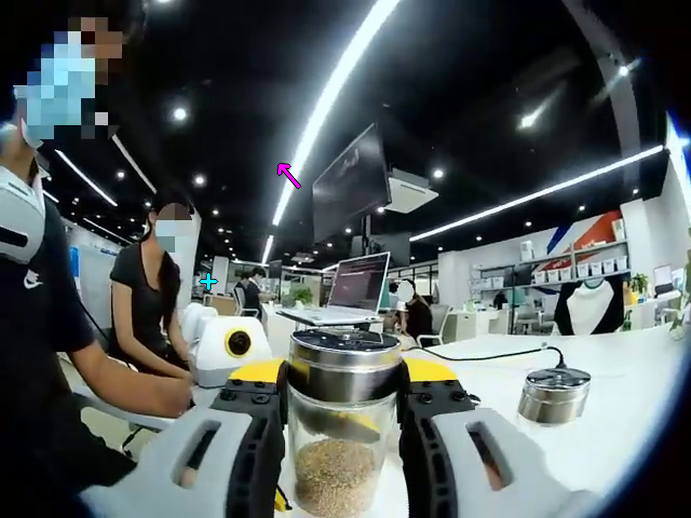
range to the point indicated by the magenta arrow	3.49 metres
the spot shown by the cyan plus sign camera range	5.78 metres
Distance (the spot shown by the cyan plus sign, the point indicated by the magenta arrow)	4.25 metres
